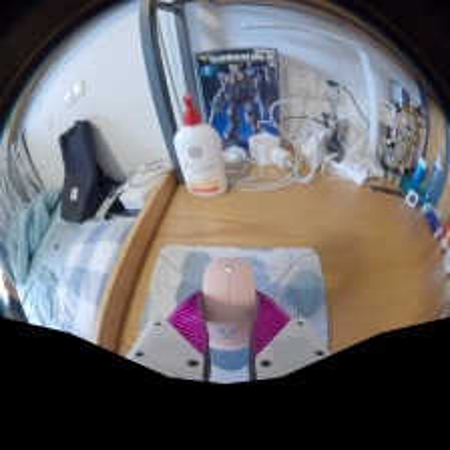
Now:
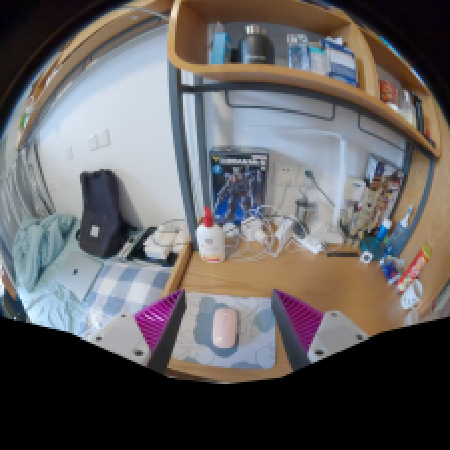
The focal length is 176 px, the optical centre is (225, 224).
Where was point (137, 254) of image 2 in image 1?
[116, 208]
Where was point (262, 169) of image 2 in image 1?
[270, 66]
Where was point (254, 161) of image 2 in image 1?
[257, 56]
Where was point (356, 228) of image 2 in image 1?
[397, 159]
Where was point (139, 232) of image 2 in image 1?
[123, 184]
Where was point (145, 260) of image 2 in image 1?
[124, 214]
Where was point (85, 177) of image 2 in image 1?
[63, 139]
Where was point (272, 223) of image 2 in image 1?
[292, 146]
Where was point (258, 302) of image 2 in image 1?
[290, 256]
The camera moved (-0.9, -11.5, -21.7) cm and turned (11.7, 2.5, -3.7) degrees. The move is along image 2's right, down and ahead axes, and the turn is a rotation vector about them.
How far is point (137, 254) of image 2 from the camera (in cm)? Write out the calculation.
In image 1: (116, 208)
Lens distortion: too large to triangulate
Depth by eye ≈ 78.2 cm
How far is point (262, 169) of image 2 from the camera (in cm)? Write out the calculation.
In image 1: (270, 66)
Lens distortion: too large to triangulate
Depth by eye ≈ 54.9 cm
